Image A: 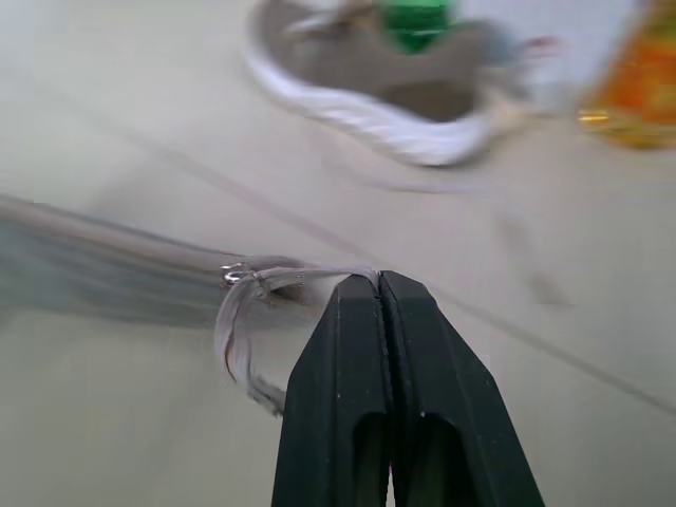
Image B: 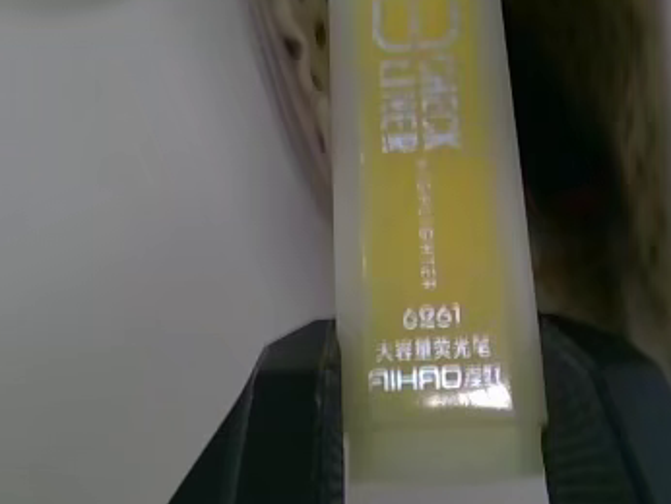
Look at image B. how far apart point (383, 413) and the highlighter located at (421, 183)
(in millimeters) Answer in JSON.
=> {"value_mm": 29}
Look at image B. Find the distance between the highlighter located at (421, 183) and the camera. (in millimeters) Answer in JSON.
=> {"value_mm": 96}
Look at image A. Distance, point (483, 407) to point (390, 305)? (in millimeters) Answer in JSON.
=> {"value_mm": 24}
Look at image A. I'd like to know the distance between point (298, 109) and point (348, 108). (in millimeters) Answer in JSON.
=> {"value_mm": 53}
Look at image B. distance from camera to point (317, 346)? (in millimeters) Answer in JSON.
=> {"value_mm": 85}
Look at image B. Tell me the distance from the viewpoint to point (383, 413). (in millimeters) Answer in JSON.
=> {"value_mm": 87}
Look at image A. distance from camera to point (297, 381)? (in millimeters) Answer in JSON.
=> {"value_mm": 64}
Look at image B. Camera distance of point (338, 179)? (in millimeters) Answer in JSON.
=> {"value_mm": 100}
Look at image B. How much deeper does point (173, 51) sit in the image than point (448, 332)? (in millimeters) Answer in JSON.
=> {"value_mm": 77}
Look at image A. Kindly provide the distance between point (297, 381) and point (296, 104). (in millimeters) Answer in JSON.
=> {"value_mm": 367}
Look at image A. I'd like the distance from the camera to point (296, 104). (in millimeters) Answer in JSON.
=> {"value_mm": 393}
